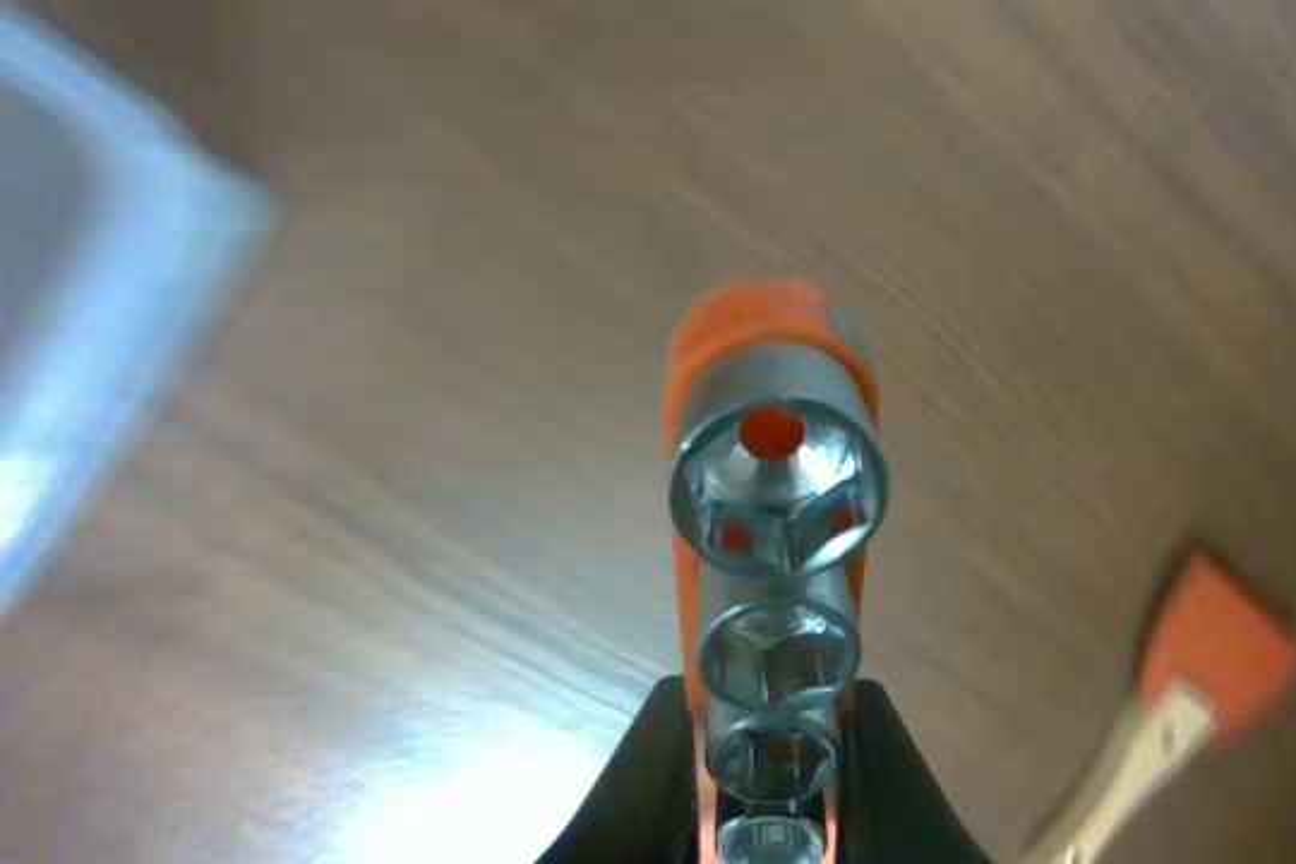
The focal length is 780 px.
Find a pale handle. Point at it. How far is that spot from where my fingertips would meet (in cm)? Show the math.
Where the fingertips would meet: at (759, 715), depth: about 9.5 cm
Pale handle: at (1160, 735), depth: about 37.6 cm
Forward = object depth - fingertip depth = 37.6 - 9.5 = 28.1 cm
Right of the fingertips: about 19.4 cm
Down from the fingertips: about 11.4 cm
Straight-line distance = sqrt(forward^2 + right^2 + down^2) = sqrt(28.1^2 + 19.4^2 + 11.4^2) = 36.0 cm
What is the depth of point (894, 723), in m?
0.079
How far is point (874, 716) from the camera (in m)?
0.079
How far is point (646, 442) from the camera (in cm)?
29.4
